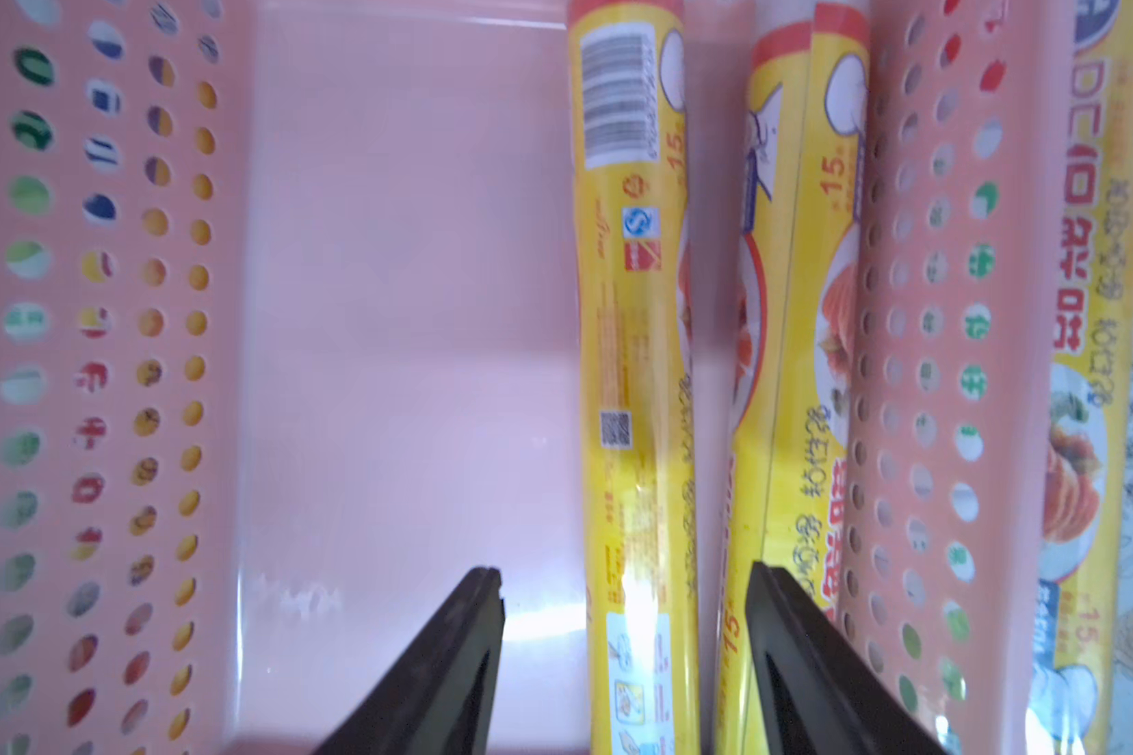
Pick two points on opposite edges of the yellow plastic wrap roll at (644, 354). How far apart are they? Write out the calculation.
Real size ≈ 3.6 cm
Opposite edges: (581, 356), (689, 354)
Size in pixels = √((689 - 581)² + (356 - 354)²) = 108 px
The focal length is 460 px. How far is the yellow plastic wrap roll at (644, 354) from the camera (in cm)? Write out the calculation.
Distance from the camera = focal length · real size / size in pixels = 460 · 3.6 / 108 = 15.3 cm
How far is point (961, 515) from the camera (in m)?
0.126
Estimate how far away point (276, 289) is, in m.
0.179
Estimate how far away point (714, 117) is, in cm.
18.4
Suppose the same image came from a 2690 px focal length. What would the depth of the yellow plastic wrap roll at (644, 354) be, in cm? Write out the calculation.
Distance from the camera = focal length · real size / size in pixels = 2690 · 3.6 / 108 = 89.7 cm
